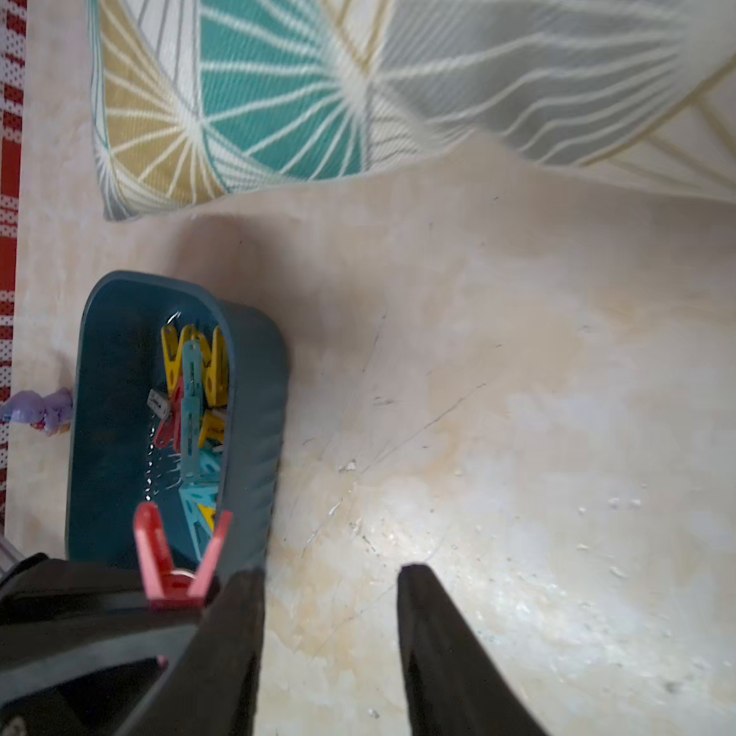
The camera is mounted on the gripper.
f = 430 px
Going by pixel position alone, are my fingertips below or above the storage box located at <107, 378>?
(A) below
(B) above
A
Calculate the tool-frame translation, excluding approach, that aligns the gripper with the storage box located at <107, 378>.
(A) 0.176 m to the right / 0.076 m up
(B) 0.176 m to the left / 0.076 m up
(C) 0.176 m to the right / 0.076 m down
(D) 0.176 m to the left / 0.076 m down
D
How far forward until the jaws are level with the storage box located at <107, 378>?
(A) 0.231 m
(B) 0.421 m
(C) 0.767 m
A
